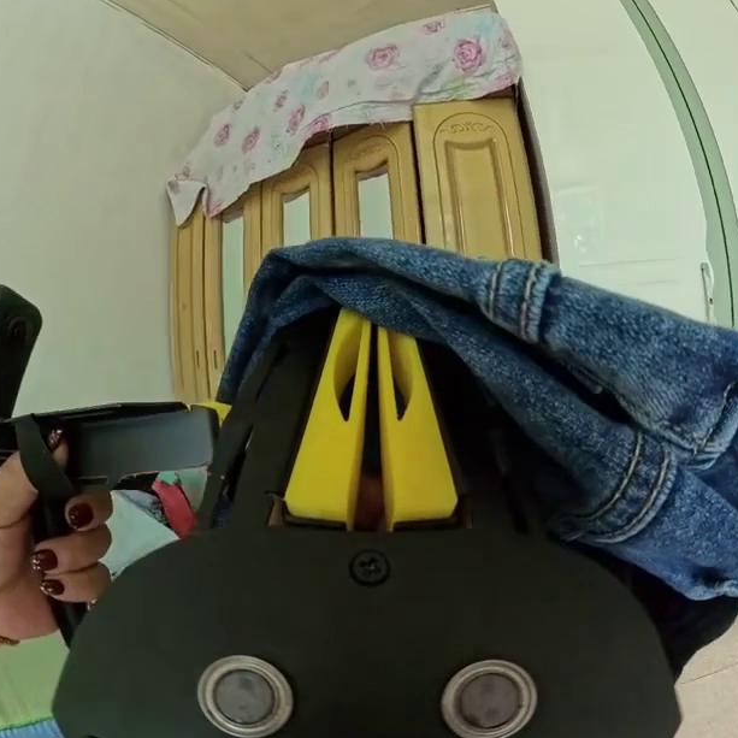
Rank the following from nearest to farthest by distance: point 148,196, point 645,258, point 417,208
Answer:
1. point 645,258
2. point 417,208
3. point 148,196

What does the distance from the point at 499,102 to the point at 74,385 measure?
7.169 feet

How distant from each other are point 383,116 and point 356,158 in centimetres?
22.0

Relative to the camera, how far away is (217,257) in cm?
151.8

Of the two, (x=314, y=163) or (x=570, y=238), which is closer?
(x=570, y=238)

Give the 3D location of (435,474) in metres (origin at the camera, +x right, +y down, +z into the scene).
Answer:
(0.014, 0.023, 0.069)

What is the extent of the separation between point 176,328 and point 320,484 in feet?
6.395

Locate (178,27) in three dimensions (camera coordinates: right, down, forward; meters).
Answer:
(-1.343, -2.229, 1.262)

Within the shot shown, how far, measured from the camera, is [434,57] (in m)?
0.839

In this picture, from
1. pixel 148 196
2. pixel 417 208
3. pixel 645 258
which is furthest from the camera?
pixel 148 196

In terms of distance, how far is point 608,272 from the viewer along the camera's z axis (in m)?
0.801

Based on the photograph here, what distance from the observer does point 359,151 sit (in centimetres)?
114.4

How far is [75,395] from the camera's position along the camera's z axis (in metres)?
1.275

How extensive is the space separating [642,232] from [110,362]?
2.268 meters

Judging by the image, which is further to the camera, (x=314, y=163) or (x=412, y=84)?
(x=314, y=163)

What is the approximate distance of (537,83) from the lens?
749 mm

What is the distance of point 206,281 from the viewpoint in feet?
5.099

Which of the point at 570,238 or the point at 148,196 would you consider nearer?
the point at 570,238

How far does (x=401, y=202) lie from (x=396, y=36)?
69.6cm

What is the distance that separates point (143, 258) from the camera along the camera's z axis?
1558 millimetres

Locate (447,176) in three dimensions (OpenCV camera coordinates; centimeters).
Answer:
(26.7, -63.3, 98.2)

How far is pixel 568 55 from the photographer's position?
666 mm

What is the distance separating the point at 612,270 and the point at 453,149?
660 millimetres
